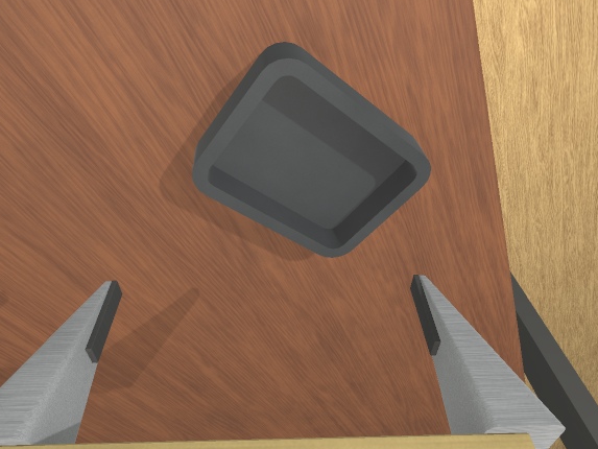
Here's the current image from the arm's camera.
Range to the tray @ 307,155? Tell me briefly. Somewhere near 22.7cm.
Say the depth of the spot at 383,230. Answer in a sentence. The camera is 27.1cm from the spot at 383,230.
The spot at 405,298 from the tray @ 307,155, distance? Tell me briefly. Approximately 14.6cm.
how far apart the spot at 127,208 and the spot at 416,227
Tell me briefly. roughly 17.2cm
